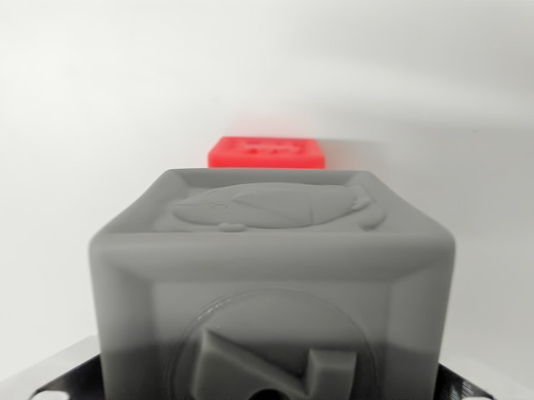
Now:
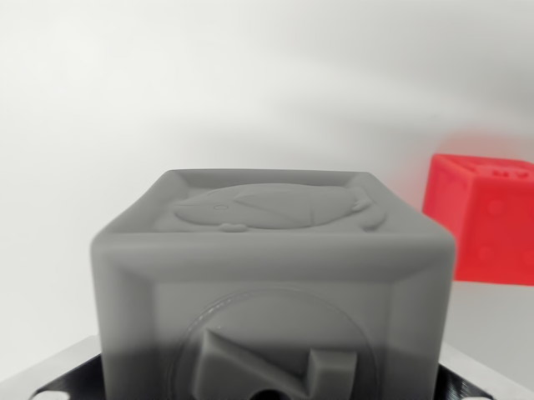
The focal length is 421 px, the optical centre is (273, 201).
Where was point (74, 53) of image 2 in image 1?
out of view
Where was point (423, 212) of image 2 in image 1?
hidden
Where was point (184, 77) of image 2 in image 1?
out of view
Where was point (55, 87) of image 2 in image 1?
out of view
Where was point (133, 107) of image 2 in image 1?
out of view
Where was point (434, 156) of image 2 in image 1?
[220, 138]
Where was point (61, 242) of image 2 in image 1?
out of view
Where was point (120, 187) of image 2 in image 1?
out of view
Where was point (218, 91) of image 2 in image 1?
out of view
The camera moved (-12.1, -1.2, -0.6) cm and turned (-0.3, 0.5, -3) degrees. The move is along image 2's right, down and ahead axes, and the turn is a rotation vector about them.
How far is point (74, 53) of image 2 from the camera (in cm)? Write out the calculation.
Same point in image 1: out of view, so can't triangulate
Estimated depth ≈ 23.1 cm
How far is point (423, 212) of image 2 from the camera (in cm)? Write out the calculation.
Same point in image 1: hidden, so can't triangulate
Estimated depth ≈ 24.9 cm
